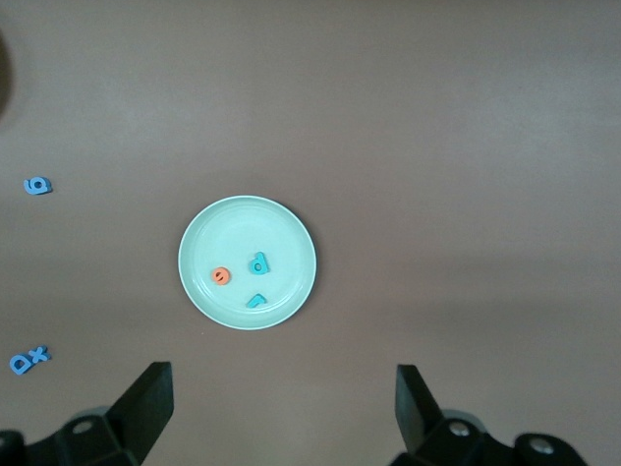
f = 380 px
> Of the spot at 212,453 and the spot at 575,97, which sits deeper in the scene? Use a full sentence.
Of the spot at 212,453 and the spot at 575,97, the more distant from the viewpoint is the spot at 212,453.
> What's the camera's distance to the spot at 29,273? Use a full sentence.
In camera coordinates, the spot at 29,273 has a depth of 0.586 m.
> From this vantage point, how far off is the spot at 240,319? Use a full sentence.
Looking through the camera, the spot at 240,319 is about 0.570 m away.
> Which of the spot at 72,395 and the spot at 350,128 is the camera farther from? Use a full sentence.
Of the pair the spot at 72,395 and the spot at 350,128, the one farther out is the spot at 72,395.
